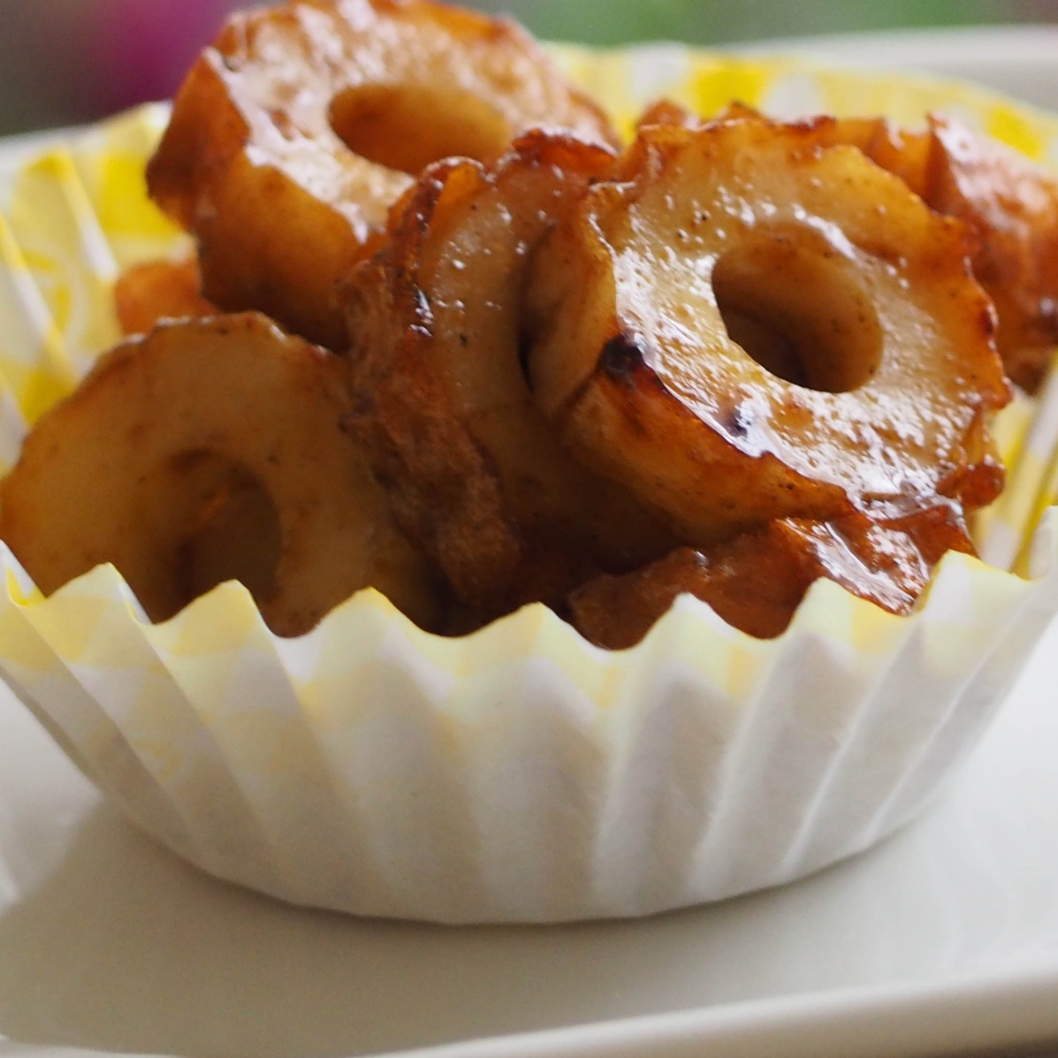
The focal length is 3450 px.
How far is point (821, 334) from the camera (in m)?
0.185
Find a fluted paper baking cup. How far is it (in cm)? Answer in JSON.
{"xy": [521, 693], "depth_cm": 16.5}
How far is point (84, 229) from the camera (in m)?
0.227
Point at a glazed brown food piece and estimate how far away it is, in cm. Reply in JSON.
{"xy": [478, 385], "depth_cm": 17.2}
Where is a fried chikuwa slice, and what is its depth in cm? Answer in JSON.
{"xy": [787, 297], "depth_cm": 18.5}
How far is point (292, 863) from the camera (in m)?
0.174
